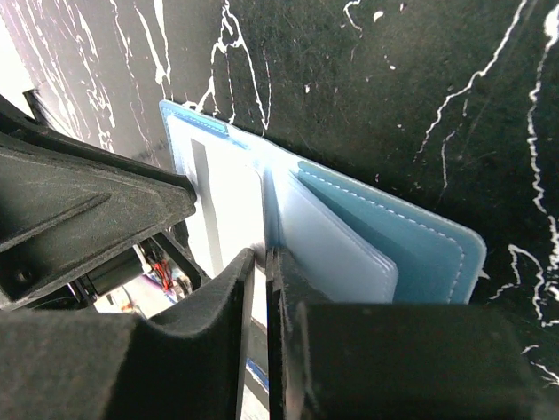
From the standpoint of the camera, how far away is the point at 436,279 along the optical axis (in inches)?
3.63

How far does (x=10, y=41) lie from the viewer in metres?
0.416

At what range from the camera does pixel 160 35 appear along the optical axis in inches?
5.90

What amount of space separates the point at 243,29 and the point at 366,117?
0.166 feet

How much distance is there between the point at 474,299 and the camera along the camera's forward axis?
3.59 inches

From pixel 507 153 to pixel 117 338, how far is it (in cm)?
7.5

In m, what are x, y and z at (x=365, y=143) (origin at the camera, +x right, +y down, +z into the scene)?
(0.023, -0.018, 0.095)

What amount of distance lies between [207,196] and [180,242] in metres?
0.116

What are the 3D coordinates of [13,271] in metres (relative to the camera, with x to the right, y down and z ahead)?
(-0.106, 0.024, 0.137)

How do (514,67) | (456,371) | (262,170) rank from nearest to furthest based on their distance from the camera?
1. (456,371)
2. (514,67)
3. (262,170)

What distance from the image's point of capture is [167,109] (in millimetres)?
175

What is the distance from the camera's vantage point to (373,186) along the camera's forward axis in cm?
9.9

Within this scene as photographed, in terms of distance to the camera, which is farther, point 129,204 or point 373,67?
point 129,204

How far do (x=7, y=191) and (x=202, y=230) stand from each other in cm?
8.8

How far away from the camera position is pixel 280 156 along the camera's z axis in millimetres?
120

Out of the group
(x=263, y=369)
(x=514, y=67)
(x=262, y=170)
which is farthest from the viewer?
(x=263, y=369)

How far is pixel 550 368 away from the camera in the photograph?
0.270ft

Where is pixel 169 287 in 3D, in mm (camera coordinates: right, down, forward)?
(-111, 77, 349)

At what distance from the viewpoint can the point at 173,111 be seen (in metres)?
0.170

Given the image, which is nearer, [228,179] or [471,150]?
[471,150]

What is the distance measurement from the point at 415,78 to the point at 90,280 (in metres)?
0.312

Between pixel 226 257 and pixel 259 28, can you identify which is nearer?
pixel 259 28

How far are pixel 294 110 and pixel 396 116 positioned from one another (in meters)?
0.036
